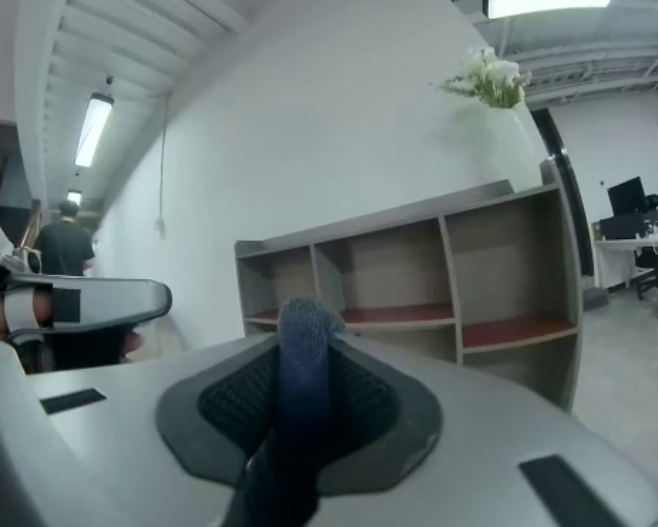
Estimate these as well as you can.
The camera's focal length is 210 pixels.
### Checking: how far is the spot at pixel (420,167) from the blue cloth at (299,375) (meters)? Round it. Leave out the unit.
0.59

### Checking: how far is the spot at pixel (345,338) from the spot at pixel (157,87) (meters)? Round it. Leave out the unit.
2.34

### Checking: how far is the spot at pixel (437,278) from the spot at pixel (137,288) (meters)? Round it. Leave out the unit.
0.58

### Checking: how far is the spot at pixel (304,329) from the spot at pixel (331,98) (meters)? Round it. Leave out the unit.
0.79

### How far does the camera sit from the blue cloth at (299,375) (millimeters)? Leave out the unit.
88

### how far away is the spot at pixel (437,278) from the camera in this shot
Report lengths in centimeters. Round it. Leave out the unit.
53

